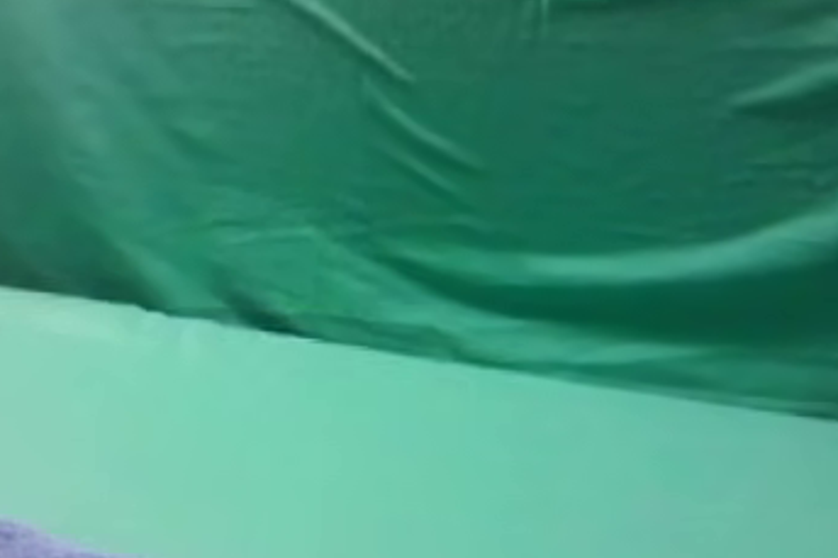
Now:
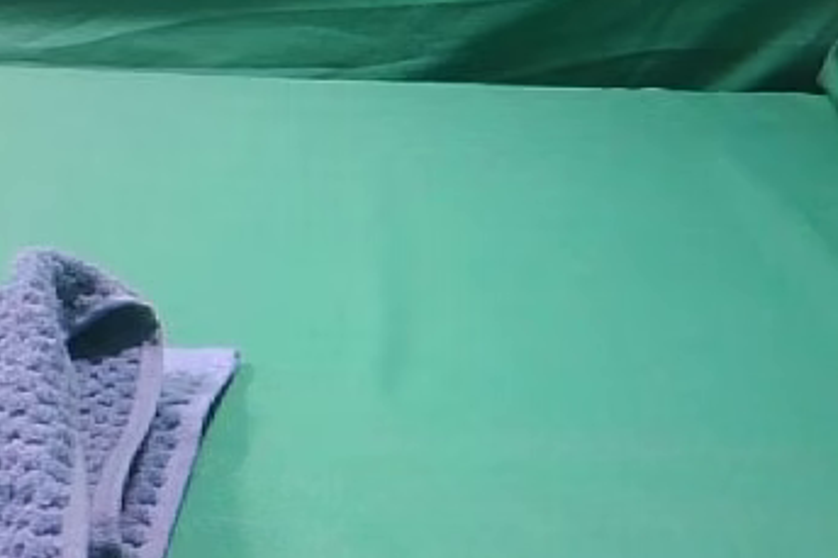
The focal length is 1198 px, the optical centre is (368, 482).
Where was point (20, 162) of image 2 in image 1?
[565, 488]
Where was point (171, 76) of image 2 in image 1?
[693, 404]
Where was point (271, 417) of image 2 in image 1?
out of view
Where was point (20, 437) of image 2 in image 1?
out of view
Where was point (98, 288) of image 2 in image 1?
out of view
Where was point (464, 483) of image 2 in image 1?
out of view
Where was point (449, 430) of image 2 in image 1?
out of view
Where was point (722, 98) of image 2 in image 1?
out of view
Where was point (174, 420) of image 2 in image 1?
out of view
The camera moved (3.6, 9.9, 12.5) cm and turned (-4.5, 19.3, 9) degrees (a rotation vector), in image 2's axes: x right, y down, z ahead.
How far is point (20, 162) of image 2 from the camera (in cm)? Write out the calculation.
In image 1: (565, 488)
Lens distortion: small
Without the rotation = (565, 488) rotated by (4.5, -19.3, -9) degrees = (150, 394)
Shift in y = 394 - 162 = 232 px
Pixels from centre = 394 - 482 = -88 px
Depth = (focal length * move down - pixels from centre * move ahead) / shift = (1198 * 9.9 - (-88) * 12.5) / 232 = (11860.2 - (-1100)) / 232 = 12960.2 / 232 = 55.9 cm
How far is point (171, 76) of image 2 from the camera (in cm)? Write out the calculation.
In image 1: (693, 404)
Lens distortion: small
Without the rotation = (693, 404) rotated by (4.5, -19.3, -9) degrees = (261, 295)
Shift in y = 295 - 76 = 219 px
Pixels from centre = 295 - 482 = -187 px
Depth = (focal length * move down - pixels from centre * move ahead) / shift = (1198 * 9.9 - (-187) * 12.5) / 219 = (11860.2 - (-2337.5)) / 219 = 14197.7 / 219 = 64.8 cm
